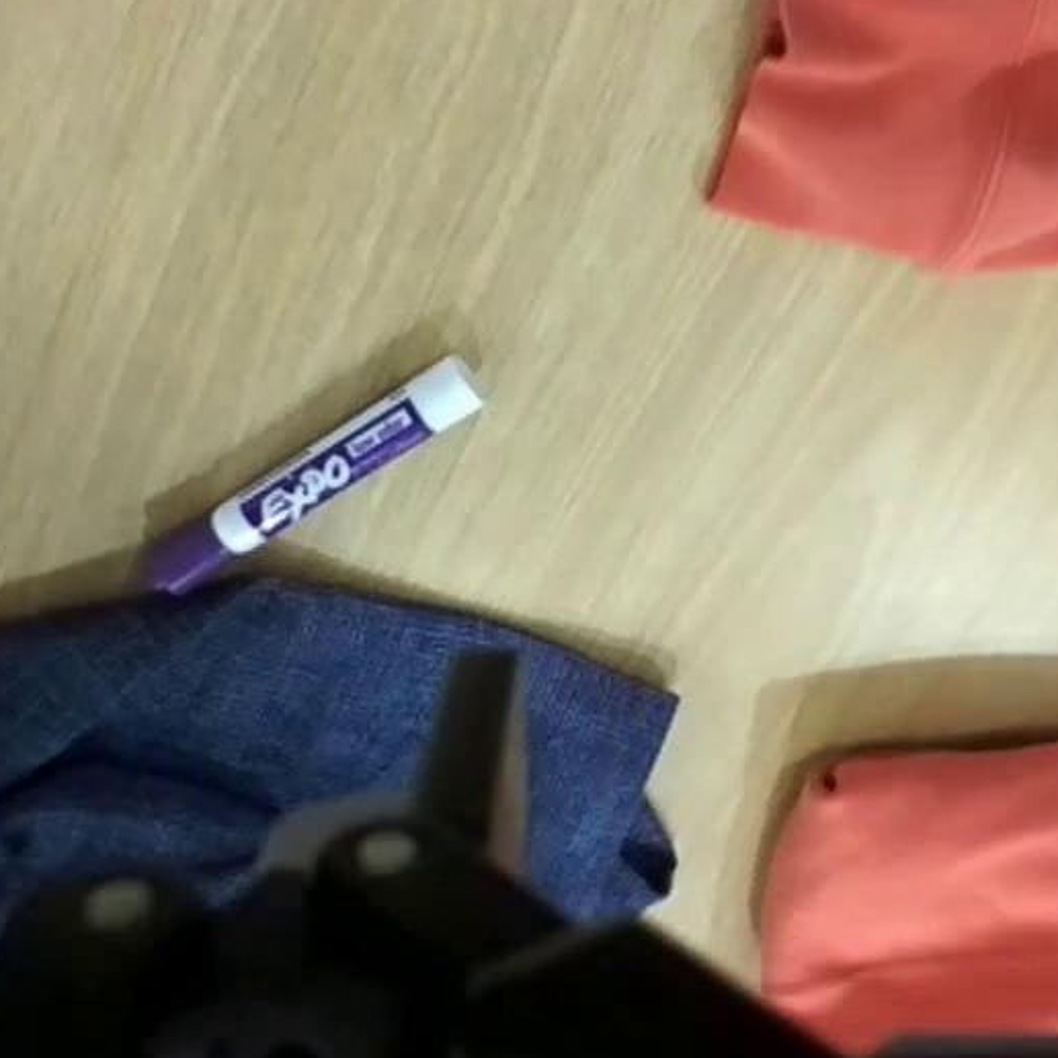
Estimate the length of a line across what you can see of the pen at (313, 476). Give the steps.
Real span: about 11.5 cm
Edge pixels: (149, 579), (469, 380)
Apparent span = sqrt((469 - 149)^2 + (579 - 380)^2) = 377 px
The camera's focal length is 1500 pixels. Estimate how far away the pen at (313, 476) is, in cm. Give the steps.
Distance = focal length * real span / apparent span = 1500 * 11.5 / 377 = 45.8 cm
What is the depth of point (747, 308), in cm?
46.9
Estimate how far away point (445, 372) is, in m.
0.448
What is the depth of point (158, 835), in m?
0.493
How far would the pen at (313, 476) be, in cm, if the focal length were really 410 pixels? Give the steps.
Distance = focal length * real span / apparent span = 410 * 11.5 / 377 = 12.5 cm
